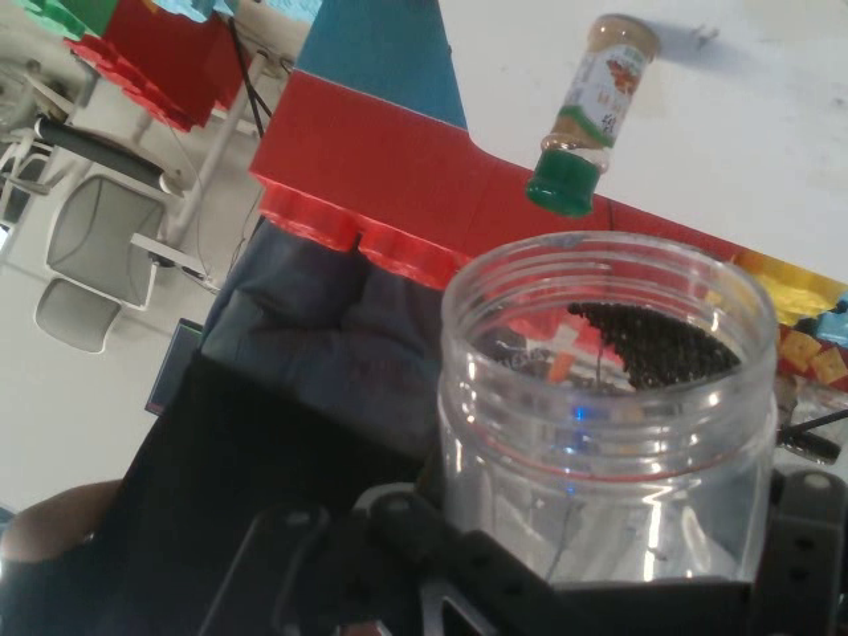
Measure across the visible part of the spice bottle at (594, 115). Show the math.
True size ≈ 3.1 cm
Edge pixels: (565, 103), (620, 126)
Apparent size = √((620 - 565)² + (126 - 103)²) = 60 px
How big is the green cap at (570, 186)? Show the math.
True size ≈ 3.2 cm
Edge pixels: (535, 170), (592, 196)
Apparent size = √((592 - 535)² + (196 - 170)²) = 63 px
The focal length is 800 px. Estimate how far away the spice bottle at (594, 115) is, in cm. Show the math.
Distance = focal length · true size / apparent size = 800 · 3.1 / 60 = 41.3 cm
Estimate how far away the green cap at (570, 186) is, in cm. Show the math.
Distance = focal length · true size / apparent size = 800 · 3.2 / 63 = 40.6 cm
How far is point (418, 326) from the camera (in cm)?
114.0
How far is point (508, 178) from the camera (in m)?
0.966
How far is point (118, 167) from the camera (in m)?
3.060
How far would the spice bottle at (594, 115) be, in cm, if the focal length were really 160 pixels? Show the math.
Distance = focal length · true size / apparent size = 160 · 3.1 / 60 = 8.3 cm
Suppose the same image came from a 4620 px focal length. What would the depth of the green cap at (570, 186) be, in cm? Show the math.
Distance = focal length · true size / apparent size = 4620 · 3.2 / 63 = 234.7 cm
